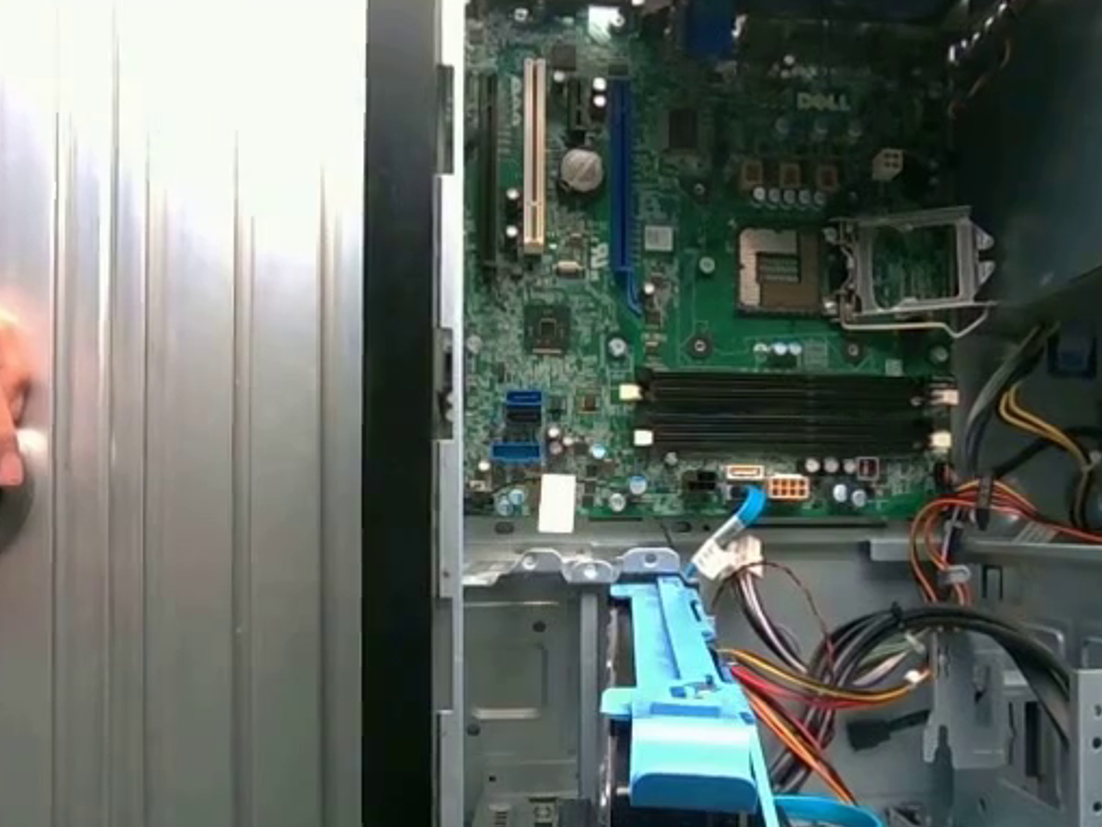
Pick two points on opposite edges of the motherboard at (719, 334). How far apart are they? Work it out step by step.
Actual span ~ 22.8 cm
Endpoints: (719, 33), (719, 514)
Apparent span = 514 - 33 = 481 px
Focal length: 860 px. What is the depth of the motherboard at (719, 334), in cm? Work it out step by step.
Depth = focal length * actual span / apparent span = 860 * 22.8 / 481 = 40.8 cm
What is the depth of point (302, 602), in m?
0.402
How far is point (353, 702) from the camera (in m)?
0.403
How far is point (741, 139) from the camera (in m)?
0.407
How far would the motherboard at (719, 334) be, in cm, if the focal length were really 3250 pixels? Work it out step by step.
Depth = focal length * actual span / apparent span = 3250 * 22.8 / 481 = 154.1 cm
